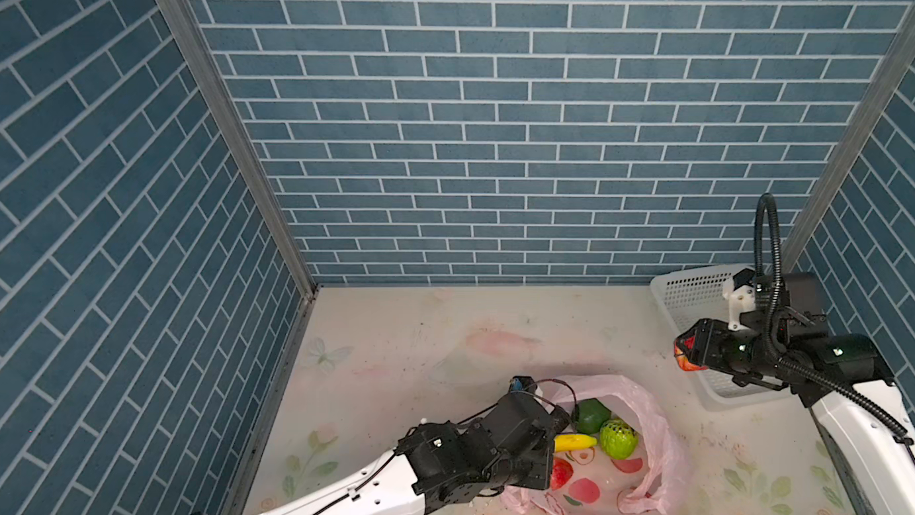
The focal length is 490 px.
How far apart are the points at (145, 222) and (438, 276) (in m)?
0.638
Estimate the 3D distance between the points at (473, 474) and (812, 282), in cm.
43.0
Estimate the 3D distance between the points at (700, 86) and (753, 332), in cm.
52.9
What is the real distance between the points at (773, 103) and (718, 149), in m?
0.120
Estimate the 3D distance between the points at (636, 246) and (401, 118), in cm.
60.6
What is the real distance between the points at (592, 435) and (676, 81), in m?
0.678
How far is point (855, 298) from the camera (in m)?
0.979
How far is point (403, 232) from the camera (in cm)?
114.6
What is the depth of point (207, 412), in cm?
87.0
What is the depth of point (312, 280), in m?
1.260
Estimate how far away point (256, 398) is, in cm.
104.4
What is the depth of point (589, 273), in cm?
125.6
